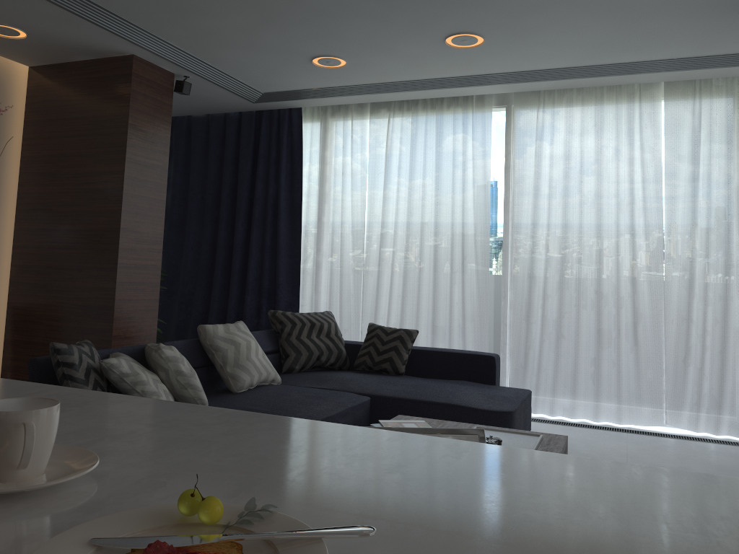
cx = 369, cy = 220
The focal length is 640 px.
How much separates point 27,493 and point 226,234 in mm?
5492

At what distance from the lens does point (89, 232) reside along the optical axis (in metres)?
4.60

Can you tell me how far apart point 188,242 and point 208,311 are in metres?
0.71

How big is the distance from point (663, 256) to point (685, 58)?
141 cm

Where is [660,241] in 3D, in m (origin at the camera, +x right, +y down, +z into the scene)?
(2.14, 0.16, 4.69)

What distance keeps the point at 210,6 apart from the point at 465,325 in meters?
3.09

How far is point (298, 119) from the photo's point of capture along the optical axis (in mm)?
5941

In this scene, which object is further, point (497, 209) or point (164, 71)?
point (497, 209)

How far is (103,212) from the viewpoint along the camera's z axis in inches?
180

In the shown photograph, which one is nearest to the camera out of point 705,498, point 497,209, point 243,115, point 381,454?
point 705,498

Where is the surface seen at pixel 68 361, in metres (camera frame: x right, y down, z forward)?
(-1.25, 0.59, 2.64)

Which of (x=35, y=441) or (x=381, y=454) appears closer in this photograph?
(x=35, y=441)

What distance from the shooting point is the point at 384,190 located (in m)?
5.55

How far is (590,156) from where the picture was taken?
4990mm

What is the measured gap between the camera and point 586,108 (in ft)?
16.5

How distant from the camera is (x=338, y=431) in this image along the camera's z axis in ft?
3.38

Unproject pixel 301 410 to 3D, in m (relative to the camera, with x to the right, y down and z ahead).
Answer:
(-0.35, 0.99, 3.31)

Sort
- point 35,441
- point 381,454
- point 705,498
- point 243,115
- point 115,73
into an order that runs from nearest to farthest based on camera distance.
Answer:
point 35,441
point 705,498
point 381,454
point 115,73
point 243,115

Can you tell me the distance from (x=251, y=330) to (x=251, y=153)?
1.67 m

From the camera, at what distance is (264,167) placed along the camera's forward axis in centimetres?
602

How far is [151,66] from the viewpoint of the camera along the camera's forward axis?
4787 millimetres

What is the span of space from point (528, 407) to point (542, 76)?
2373 mm

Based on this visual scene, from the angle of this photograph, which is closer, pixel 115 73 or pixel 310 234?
pixel 115 73
